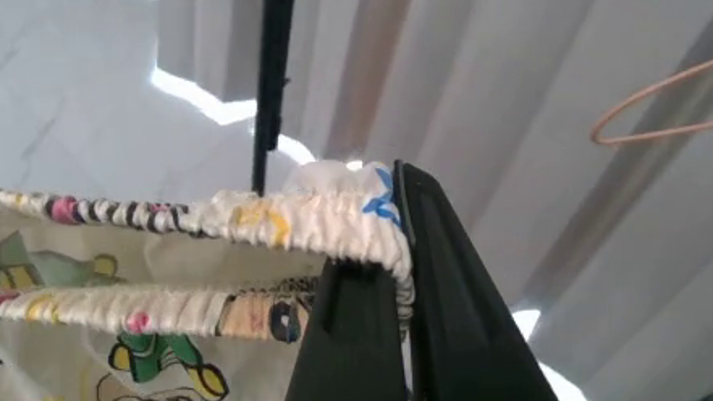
Calculate the distance from the spot at pixel (36, 47) to the spot at pixel (595, 324).
1. 318.2 centimetres 2. 174.8 centimetres
2. 174.8 centimetres

Calculate the distance from the spot at pixel (472, 181) to the spot at pixel (133, 143).
1. 24.7 centimetres 2. 93.8 centimetres 3. 182.7 centimetres 4. 48.2 centimetres
2. 93.8 centimetres

Calculate the distance from the spot at pixel (459, 84) to the spot at pixel (54, 156).
1. 1040.3 centimetres 2. 105.7 centimetres 3. 226.5 centimetres 4. 485.4 centimetres
2. 105.7 centimetres

How far does the camera sit from the spot at pixel (54, 156)?
1. 77.7 centimetres 2. 135.5 centimetres 3. 44.6 centimetres
2. 135.5 centimetres

Which is the more faraway one, the spot at pixel (616, 283) or the spot at pixel (36, 47)?
1. the spot at pixel (36, 47) 2. the spot at pixel (616, 283)
1. the spot at pixel (36, 47)

